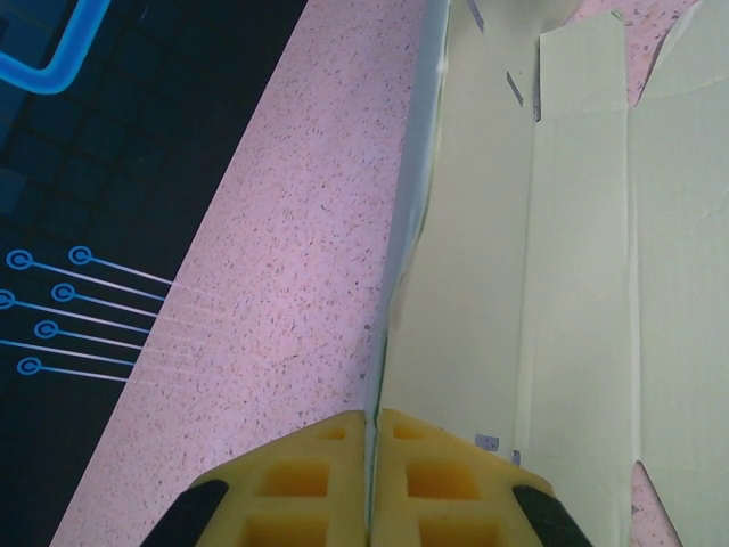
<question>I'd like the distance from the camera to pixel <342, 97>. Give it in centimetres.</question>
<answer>33.7 cm</answer>
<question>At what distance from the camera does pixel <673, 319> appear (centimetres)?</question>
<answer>15.2 cm</answer>
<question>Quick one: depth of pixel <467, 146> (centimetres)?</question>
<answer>16.9 cm</answer>
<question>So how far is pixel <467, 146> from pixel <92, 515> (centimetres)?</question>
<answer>46.8 cm</answer>
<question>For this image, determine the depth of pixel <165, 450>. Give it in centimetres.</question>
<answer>35.6 cm</answer>
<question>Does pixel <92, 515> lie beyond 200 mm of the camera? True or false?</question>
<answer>true</answer>
